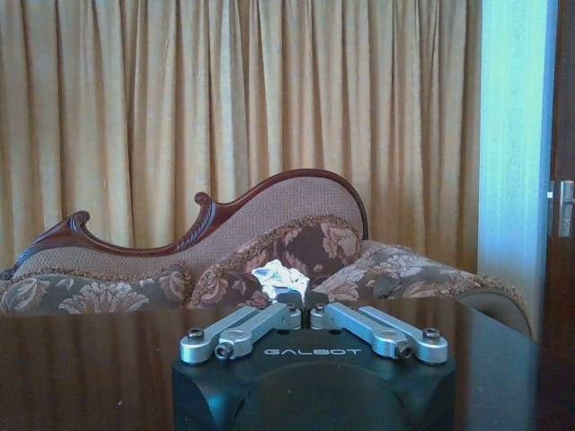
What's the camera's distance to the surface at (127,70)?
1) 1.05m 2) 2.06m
2)
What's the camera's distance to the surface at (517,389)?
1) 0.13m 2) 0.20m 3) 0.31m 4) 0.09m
3)
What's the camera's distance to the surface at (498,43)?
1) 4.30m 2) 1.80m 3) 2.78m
2)
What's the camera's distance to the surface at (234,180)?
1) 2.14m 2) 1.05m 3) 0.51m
1)
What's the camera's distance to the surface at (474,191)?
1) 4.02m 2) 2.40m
2)
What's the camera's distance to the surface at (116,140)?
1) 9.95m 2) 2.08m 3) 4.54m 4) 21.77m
2)
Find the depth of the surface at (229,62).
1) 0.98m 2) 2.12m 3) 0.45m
2)
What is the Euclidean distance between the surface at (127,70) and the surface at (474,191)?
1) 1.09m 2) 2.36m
2)
